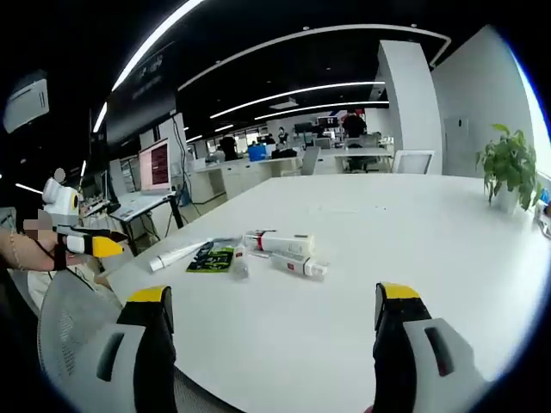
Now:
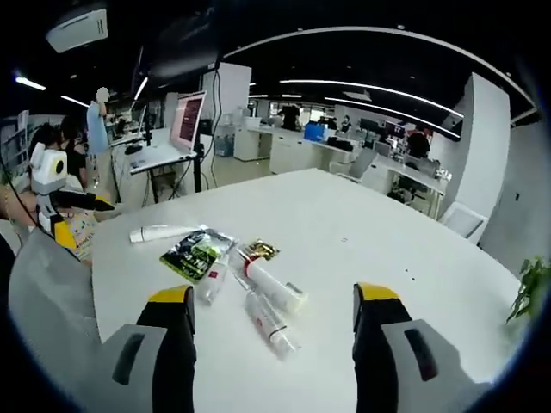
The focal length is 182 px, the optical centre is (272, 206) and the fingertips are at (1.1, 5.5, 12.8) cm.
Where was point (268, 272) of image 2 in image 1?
[277, 237]
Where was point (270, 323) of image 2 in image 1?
[297, 259]
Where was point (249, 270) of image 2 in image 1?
[263, 243]
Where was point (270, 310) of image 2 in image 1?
[292, 254]
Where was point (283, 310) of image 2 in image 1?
[301, 256]
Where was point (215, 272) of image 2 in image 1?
[240, 252]
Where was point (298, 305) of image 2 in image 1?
[309, 245]
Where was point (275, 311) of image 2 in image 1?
[296, 254]
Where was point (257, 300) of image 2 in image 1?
[280, 257]
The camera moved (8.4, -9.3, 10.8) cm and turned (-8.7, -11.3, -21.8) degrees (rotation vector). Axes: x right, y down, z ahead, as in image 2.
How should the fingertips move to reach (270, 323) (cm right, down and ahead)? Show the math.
Same point in image 1: (297, 259)
Lens distortion: too large to triangulate
Estimated depth: about 22.4 cm
Right of the camera: about -0.3 cm
Down from the camera: about 16.8 cm
Offset = (right, down, depth) - fingertips = (-0.3, 16.8, 22.4) - (1.1, 5.5, 12.8) = (-1.4, 11.3, 9.6) cm
Would the fingertips close on that exact spot? no
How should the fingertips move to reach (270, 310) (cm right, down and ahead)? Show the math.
Same point in image 1: (292, 254)
Lens distortion: too large to triangulate
Estimated depth: about 24.5 cm
Right of the camera: about -0.3 cm
Down from the camera: about 15.7 cm
Offset = (right, down, depth) - fingertips = (-0.3, 15.7, 24.5) - (1.1, 5.5, 12.8) = (-1.4, 10.2, 11.7) cm
Would the fingertips close on that exact spot? no
